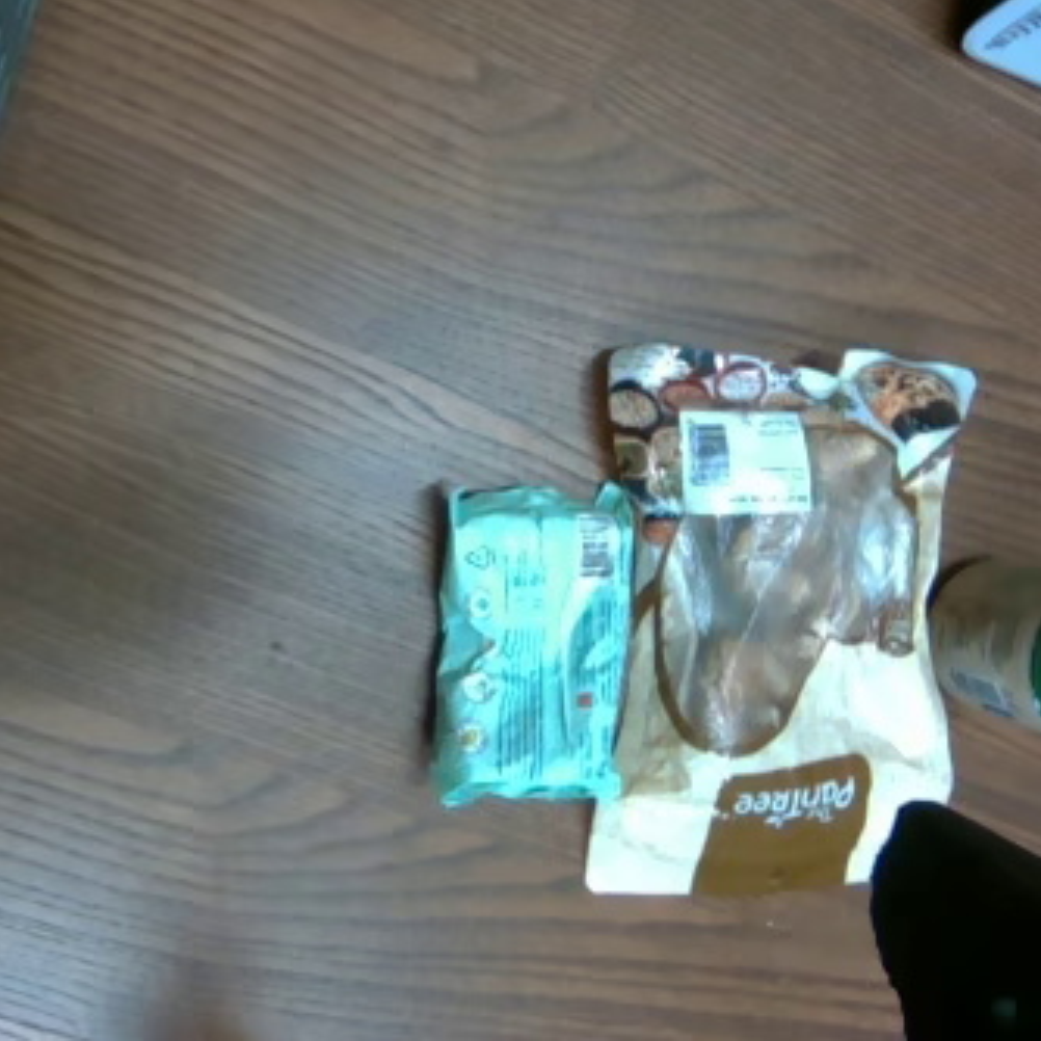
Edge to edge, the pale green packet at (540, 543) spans 6.9 cm.
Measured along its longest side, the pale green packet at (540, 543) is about 11.4 cm.
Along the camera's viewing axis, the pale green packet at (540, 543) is 38.1 cm out.
